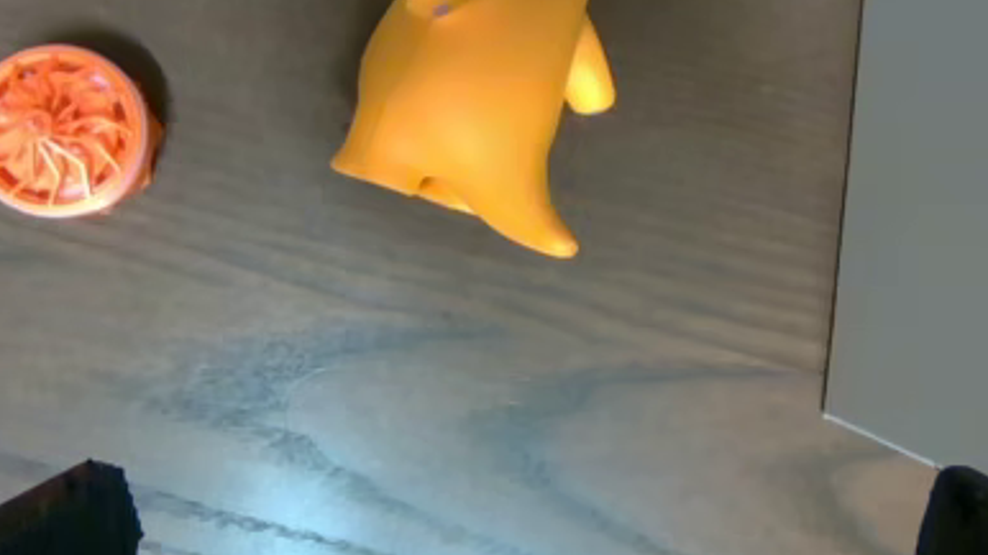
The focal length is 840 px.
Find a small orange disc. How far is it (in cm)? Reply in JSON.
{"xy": [62, 129], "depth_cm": 24.6}
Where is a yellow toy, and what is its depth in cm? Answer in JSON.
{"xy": [485, 52], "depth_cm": 22.0}
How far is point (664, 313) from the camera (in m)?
0.294
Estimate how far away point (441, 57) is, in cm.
21.9
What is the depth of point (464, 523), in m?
0.285
